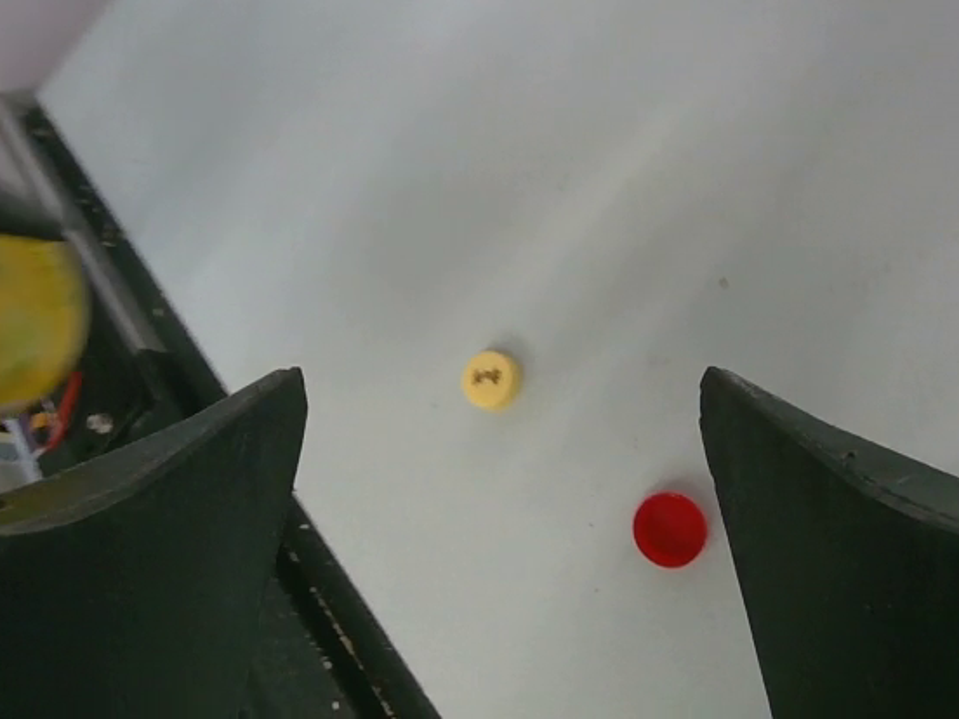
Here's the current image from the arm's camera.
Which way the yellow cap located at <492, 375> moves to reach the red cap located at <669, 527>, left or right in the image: right.
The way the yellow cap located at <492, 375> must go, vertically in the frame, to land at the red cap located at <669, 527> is down.
